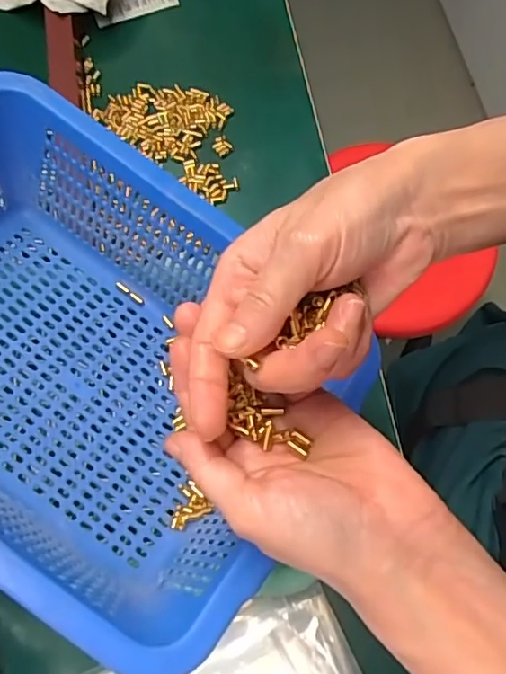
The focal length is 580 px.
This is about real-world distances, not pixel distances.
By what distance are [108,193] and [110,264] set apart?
0.058m

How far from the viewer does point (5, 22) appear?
62.6cm

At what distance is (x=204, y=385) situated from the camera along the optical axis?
8.93 inches

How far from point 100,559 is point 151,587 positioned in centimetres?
3.5

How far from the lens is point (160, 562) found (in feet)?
1.164

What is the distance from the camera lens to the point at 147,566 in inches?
13.86

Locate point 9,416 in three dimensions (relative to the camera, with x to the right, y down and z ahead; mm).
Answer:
(-158, 52, 375)

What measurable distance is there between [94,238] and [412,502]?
29.7 centimetres

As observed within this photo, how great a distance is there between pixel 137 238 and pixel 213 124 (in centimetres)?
23.1

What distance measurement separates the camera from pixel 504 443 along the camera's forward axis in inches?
12.25

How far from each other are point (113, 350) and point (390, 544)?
26.3 centimetres

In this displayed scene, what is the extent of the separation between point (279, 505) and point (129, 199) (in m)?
0.244

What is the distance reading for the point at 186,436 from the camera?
242mm

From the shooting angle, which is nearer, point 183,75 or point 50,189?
point 50,189

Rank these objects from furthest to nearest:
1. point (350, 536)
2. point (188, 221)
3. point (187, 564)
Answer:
point (188, 221), point (187, 564), point (350, 536)

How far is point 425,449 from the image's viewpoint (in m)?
0.358

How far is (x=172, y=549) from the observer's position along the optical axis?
0.361m

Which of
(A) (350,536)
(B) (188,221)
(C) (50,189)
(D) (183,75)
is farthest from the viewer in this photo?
(D) (183,75)

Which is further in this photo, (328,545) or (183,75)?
(183,75)

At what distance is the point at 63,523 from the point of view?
0.352 meters

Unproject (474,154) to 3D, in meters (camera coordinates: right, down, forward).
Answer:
(0.096, -0.079, 0.252)

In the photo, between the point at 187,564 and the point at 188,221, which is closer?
the point at 187,564

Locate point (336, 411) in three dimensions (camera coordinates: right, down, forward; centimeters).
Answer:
(3.6, 3.3, 25.2)
